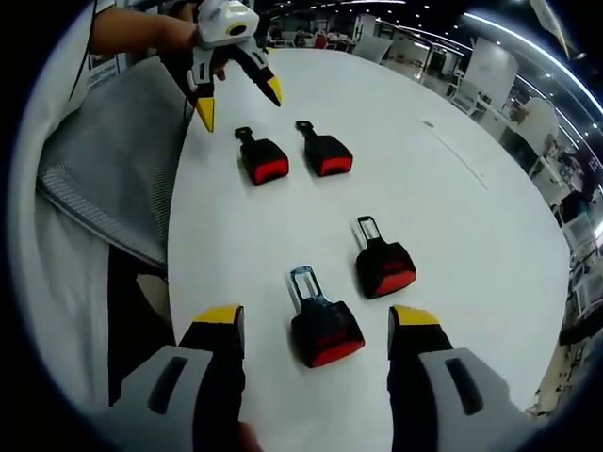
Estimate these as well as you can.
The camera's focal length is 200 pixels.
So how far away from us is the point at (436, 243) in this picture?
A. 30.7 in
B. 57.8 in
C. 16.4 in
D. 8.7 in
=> D
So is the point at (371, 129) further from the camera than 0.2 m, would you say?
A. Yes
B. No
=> A
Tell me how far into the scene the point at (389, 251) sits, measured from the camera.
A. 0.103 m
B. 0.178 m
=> B
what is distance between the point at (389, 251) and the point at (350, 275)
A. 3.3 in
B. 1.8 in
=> B
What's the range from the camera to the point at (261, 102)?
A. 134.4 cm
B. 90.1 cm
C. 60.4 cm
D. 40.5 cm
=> D
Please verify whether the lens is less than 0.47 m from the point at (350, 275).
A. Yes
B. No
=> A
